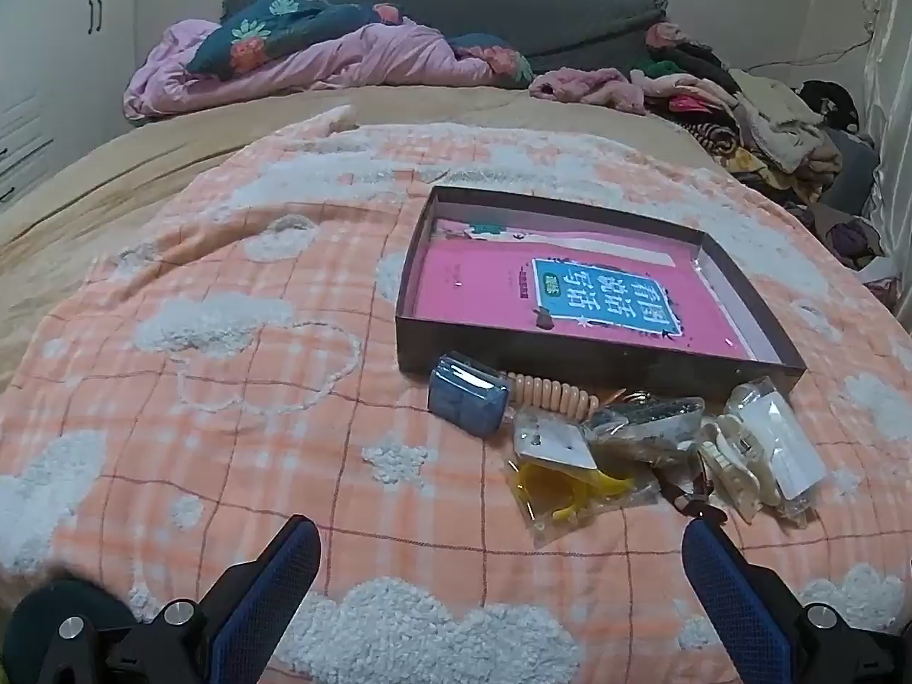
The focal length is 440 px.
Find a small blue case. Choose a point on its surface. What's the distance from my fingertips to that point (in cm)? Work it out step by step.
Where the fingertips would meet: at (496, 515), depth ≈ 13.1 cm
Small blue case: at (468, 395), depth ≈ 23.6 cm
Ahead = object depth - fingertip depth = 23.6 - 13.1 = 10.5 cm
Right of the fingertips ≈ -1.5 cm
Down from the fingertips ≈ -3.7 cm
Straight-line distance = √(ahead² + right² + down²) = √(10.5² + (-1.5)² + (-3.7)²) = 11.2 cm
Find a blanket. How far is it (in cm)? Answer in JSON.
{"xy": [408, 54], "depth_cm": 112.3}
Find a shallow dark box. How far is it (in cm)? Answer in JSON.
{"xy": [588, 362], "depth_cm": 27.0}
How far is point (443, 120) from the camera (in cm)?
81.1
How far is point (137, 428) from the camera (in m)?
0.21
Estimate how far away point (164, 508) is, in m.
0.19
